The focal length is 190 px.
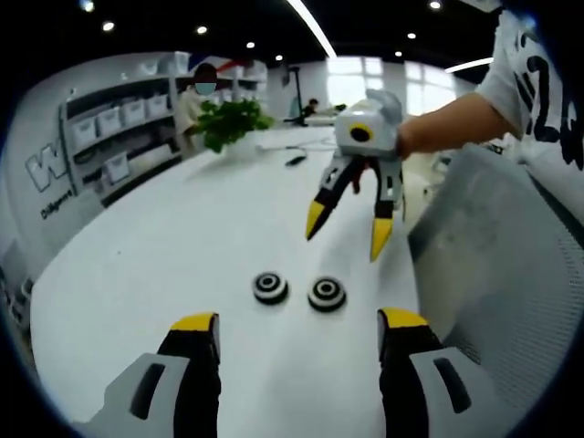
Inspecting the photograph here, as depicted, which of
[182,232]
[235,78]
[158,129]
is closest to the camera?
[182,232]

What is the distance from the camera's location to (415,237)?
0.305 metres

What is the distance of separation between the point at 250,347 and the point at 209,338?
0.126m

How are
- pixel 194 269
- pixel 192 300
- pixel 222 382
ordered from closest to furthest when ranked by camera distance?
pixel 222 382
pixel 192 300
pixel 194 269

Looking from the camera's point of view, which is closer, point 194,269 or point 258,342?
point 258,342

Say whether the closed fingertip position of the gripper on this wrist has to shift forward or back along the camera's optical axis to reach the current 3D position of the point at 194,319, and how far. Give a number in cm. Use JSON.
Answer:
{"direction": "back", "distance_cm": 3.0}

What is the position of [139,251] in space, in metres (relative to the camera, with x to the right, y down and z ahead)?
(-0.348, 0.060, 0.326)

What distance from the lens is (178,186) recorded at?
0.654 meters

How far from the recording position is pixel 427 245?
276mm

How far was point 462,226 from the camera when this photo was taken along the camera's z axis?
0.670 ft

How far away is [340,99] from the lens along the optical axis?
4.077 metres

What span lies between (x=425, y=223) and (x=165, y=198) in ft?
2.440

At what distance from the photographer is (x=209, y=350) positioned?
2.63 inches

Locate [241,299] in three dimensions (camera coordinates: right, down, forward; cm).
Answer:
(-6.9, 9.6, 22.7)

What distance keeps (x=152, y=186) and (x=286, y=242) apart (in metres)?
0.819

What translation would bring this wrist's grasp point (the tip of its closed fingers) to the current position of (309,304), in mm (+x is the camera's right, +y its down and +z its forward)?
(13, 36, 99)

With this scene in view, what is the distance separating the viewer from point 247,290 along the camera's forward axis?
23.9cm

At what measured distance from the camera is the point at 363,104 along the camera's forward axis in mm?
180

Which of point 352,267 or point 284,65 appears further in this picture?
point 284,65

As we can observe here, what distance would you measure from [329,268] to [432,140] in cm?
26.5

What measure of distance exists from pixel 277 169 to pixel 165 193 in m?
0.439

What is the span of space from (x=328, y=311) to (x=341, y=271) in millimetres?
66

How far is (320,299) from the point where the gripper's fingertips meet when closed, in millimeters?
90

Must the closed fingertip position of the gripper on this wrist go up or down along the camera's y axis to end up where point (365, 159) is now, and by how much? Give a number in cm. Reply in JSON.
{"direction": "up", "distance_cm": 14.7}

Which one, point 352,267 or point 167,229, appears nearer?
point 352,267

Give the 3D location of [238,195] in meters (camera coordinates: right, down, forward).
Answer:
(-0.151, -0.076, 0.496)

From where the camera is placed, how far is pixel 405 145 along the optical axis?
0.234m
